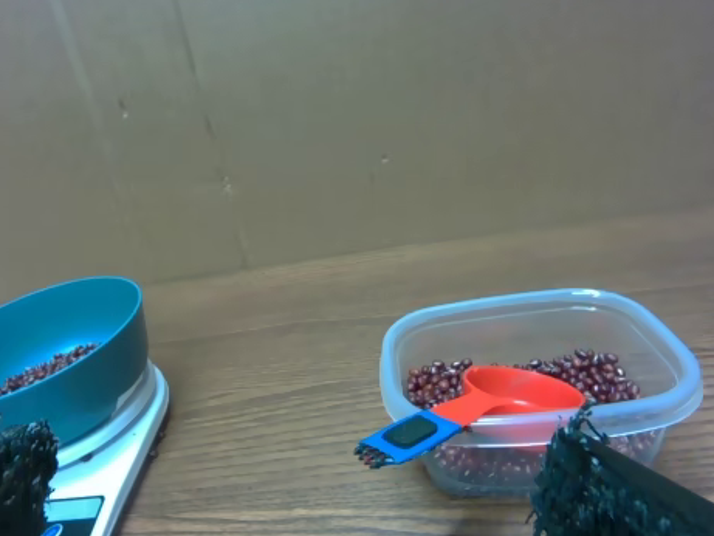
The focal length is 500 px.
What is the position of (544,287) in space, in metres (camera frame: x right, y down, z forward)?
(0.175, 0.018, 0.496)

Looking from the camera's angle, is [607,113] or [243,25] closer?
[243,25]

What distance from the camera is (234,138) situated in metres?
0.58

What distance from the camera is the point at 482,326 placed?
1.152 feet

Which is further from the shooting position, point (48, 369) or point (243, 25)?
point (243, 25)

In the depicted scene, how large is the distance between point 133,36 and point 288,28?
0.571ft

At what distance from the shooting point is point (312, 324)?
50.1cm

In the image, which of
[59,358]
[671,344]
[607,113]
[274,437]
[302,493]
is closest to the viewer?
[671,344]

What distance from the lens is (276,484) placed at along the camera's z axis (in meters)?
0.33

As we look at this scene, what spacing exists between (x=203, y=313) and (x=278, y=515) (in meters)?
0.30

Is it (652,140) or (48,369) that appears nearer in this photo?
(48,369)

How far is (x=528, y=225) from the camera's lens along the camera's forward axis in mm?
620

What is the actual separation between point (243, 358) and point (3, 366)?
0.20m

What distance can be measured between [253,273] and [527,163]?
1.146 ft

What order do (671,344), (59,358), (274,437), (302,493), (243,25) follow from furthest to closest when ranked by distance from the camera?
1. (243,25)
2. (59,358)
3. (274,437)
4. (302,493)
5. (671,344)

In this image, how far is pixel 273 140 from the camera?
0.58 metres

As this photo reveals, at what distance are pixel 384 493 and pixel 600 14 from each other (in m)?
0.50

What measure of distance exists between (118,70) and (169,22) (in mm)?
83

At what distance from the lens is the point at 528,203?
1.996 feet

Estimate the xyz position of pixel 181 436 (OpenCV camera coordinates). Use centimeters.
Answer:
(-13.6, 13.1, 37.8)

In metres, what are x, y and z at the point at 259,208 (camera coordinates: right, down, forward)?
(-0.122, -0.074, 0.615)

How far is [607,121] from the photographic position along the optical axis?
1.863ft

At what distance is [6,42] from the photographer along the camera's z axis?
1.749 feet
